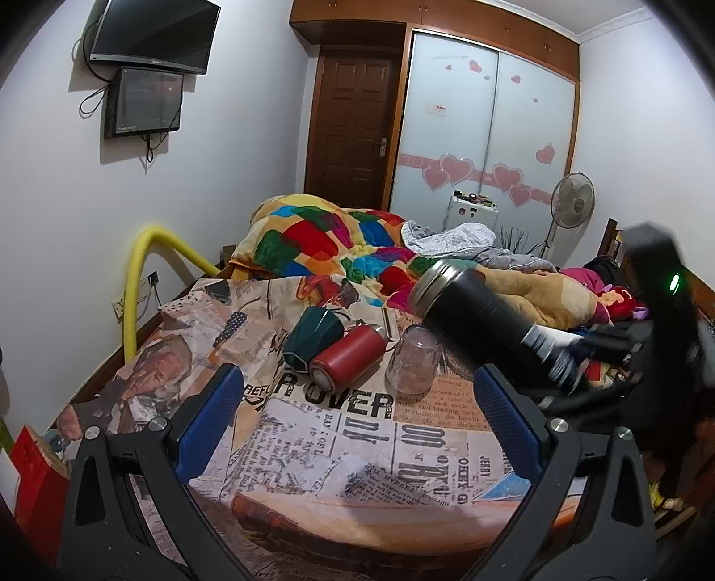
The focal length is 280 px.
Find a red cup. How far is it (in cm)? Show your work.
Location: (348, 358)
Endpoints: (338, 340), (363, 374)
Apparent span = sqrt((363 - 338)^2 + (374 - 340)^2) = 42 px
True span ≈ 5.8 cm
Distance from the camera = focal length * true span / apparent span = 280 * 5.8 / 42 = 38.7 cm
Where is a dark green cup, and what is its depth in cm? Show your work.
Location: (313, 338)
Endpoints: (285, 363), (334, 312)
Apparent span = sqrt((334 - 285)^2 + (363 - 312)^2) = 71 px
True span ≈ 10.5 cm
Distance from the camera = focal length * true span / apparent span = 280 * 10.5 / 71 = 41.4 cm
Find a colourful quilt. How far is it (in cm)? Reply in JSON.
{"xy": [331, 242], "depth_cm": 86.9}
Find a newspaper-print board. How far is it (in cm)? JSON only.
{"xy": [358, 442], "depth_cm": 30.3}
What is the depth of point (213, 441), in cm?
7.9
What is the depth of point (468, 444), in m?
0.301
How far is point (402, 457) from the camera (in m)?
0.287
